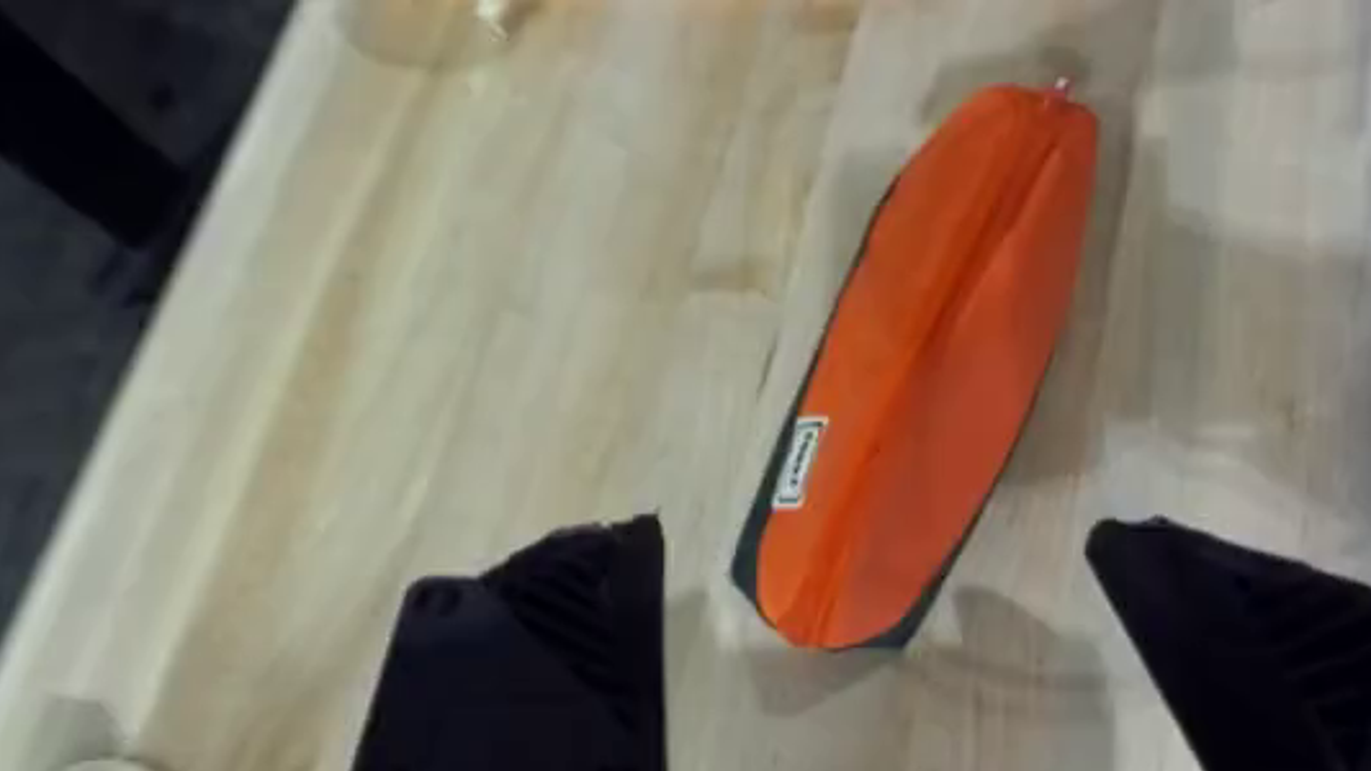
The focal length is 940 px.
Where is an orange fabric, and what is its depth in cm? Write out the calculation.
Location: (950, 309)
Opposite edges: (817, 646), (1038, 93)
Size in the image = sqrt((1038 - 817)^2 + (646 - 93)^2) = 596 px
True size ≈ 22.6 cm
Distance = focal length * true size / size in the image = 940 * 22.6 / 596 = 35.6 cm
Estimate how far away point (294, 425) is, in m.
0.451
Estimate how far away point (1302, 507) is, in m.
0.365
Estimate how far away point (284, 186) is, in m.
0.497
